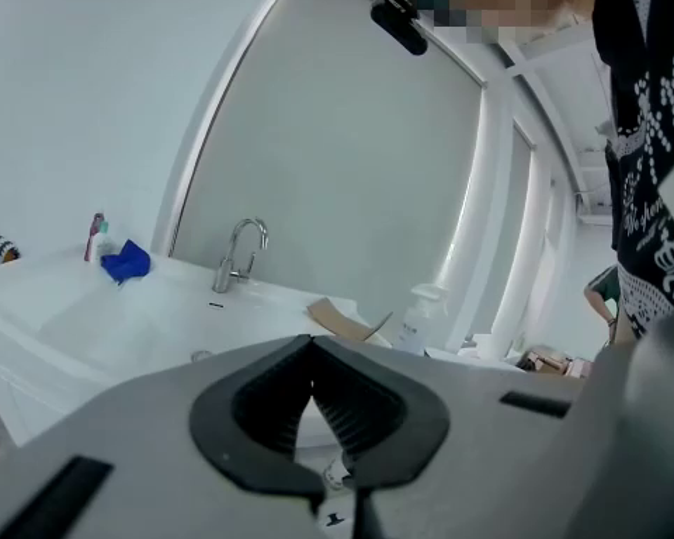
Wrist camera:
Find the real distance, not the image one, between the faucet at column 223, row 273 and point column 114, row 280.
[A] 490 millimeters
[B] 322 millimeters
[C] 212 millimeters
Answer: [B] 322 millimeters
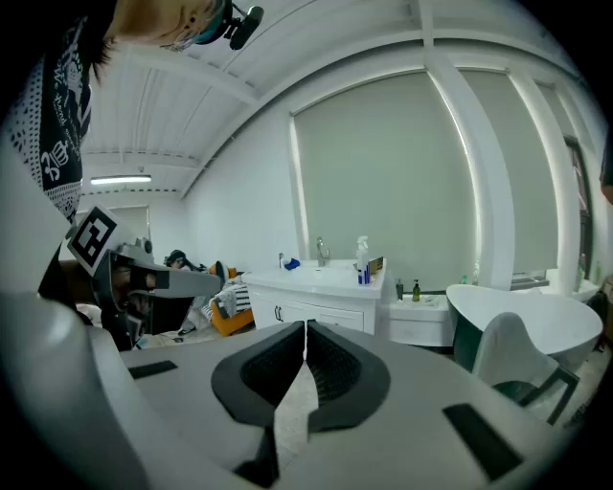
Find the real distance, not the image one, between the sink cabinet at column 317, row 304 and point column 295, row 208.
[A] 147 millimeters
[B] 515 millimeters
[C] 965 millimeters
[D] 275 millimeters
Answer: [C] 965 millimeters
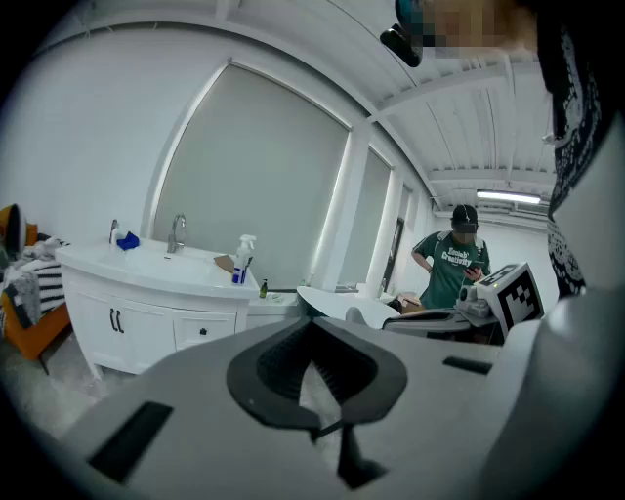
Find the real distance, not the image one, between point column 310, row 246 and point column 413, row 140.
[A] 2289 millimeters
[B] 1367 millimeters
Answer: [A] 2289 millimeters
